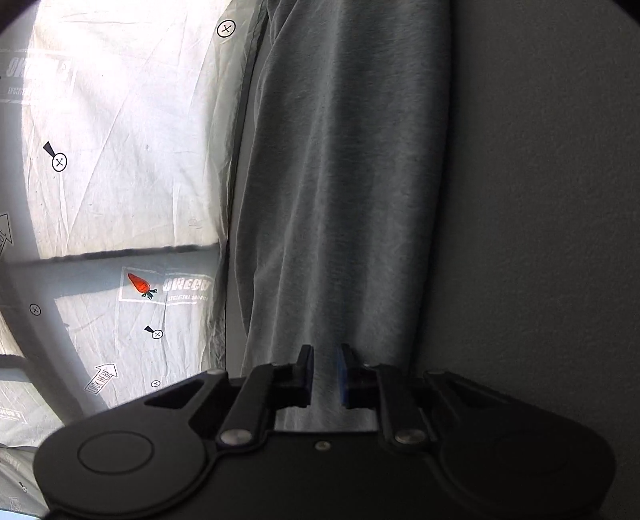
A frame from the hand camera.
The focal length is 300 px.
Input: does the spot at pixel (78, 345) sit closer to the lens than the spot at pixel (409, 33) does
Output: no
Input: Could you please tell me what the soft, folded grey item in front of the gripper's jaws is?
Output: It is a piece of grey fabric.
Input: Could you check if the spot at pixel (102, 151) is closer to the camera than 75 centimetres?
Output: yes
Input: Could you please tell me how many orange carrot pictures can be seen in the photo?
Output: There is one orange carrot picture.
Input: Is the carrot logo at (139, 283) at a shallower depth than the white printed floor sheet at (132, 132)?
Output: no
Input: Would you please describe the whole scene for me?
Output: A black gripper reaches in from the bottom of the view towards a length of grey fabric lying on a dark grey surface. To the left is a white sheet printed with small symbols, arrows and a carrot logo, with light and shadow falling across it.
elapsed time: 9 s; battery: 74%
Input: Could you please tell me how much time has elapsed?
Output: 9 seconds.
